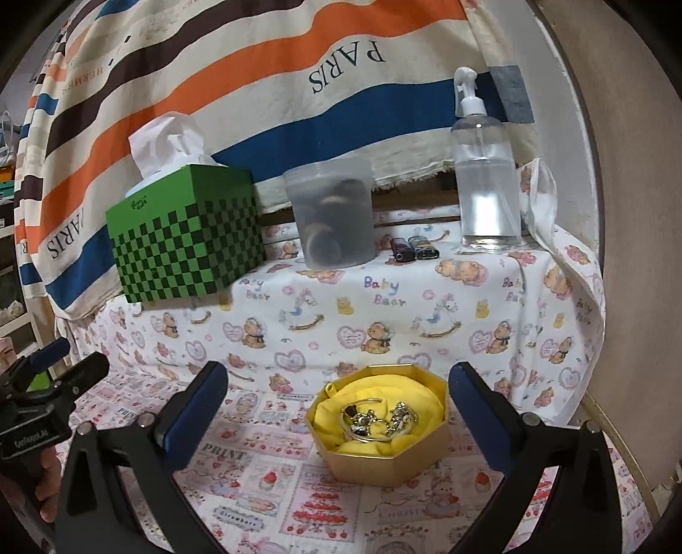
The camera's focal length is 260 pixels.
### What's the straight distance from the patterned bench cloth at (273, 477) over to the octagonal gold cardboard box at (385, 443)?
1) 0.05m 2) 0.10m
2

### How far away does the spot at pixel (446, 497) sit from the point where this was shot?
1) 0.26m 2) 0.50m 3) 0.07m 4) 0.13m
4

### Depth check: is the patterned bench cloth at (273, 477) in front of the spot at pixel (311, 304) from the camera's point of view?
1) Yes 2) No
1

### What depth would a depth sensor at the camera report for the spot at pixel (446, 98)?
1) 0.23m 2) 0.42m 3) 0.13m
1

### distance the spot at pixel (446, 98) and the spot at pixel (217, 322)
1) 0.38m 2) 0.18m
1

